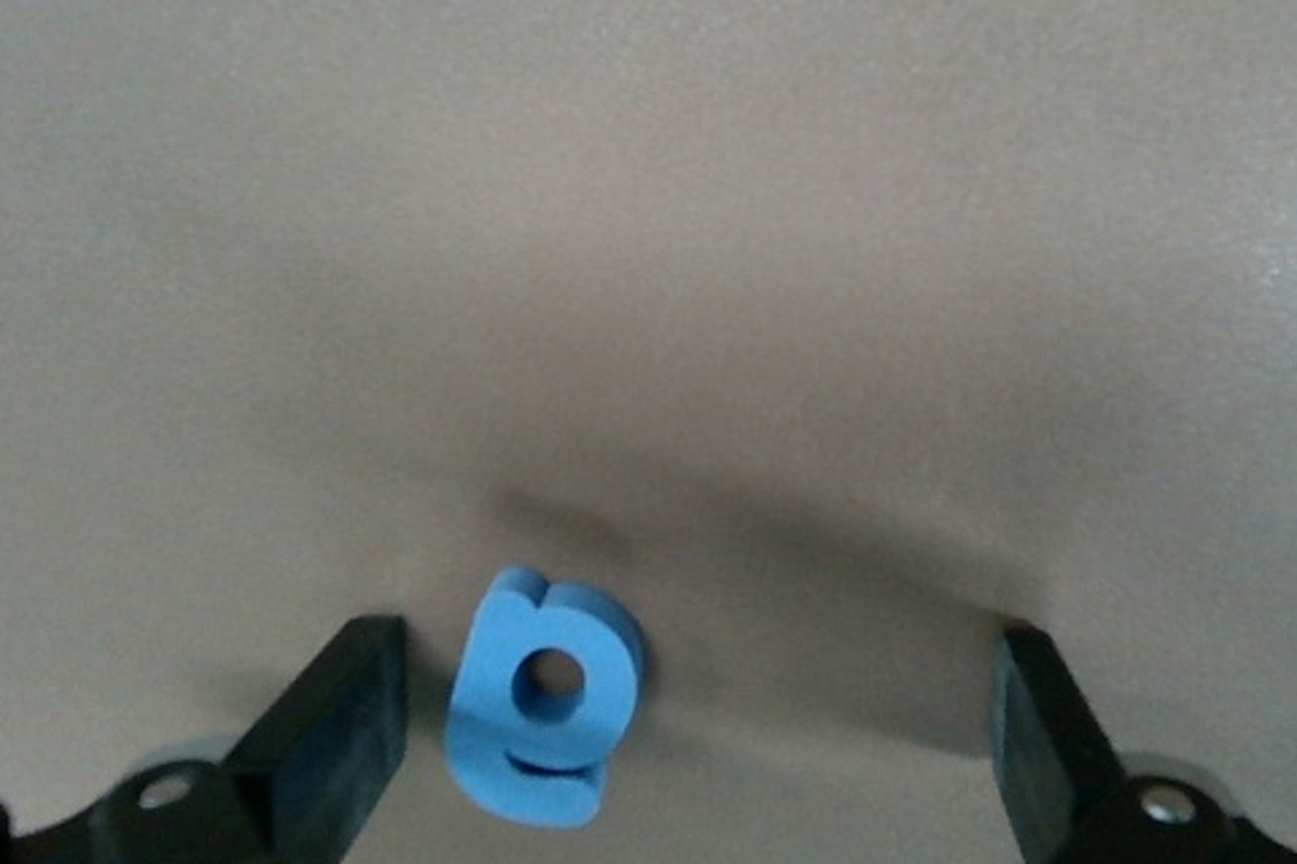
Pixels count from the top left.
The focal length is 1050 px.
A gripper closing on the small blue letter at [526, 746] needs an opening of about 2.3 cm.
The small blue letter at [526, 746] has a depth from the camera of 14.0 cm.
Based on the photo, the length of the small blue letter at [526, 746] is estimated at 3.4 cm.
